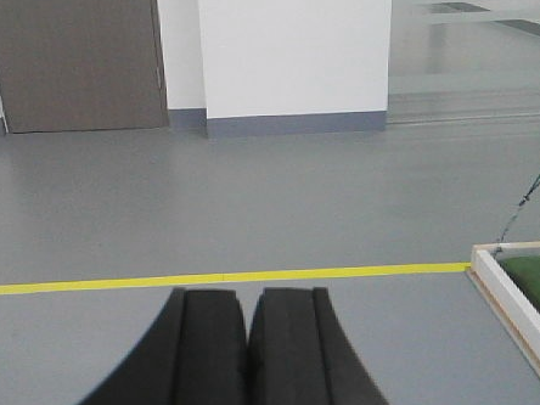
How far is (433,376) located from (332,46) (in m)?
1.975

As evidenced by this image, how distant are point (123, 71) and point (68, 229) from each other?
1.302 meters

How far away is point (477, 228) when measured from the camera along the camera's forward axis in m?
2.138

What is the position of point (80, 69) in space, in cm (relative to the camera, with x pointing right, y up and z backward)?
(-103.0, 72.2, -322.8)

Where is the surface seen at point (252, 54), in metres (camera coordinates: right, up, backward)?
(-0.090, 0.751, -3.011)

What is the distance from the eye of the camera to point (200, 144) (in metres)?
3.081

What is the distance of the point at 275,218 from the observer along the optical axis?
88.61 inches

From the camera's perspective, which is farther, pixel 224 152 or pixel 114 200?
pixel 224 152

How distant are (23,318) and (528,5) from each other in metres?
2.793

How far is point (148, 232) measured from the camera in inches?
85.74

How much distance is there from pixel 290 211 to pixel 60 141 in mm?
1564

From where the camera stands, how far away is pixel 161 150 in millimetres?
3024

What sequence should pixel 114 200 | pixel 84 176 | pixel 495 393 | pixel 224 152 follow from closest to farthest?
1. pixel 495 393
2. pixel 114 200
3. pixel 84 176
4. pixel 224 152

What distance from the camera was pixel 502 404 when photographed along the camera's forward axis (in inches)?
53.54

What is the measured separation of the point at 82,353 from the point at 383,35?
2.173 metres

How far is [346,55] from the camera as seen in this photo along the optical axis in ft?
9.976

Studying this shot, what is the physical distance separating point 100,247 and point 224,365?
207.5 cm

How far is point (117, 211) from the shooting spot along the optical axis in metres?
2.359

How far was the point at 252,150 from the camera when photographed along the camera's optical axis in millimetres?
2969

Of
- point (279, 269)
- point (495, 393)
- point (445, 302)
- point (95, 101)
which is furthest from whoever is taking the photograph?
point (95, 101)

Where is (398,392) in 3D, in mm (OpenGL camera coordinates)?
(289, -429, -1399)

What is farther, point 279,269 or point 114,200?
point 114,200

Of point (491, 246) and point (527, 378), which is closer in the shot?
point (527, 378)
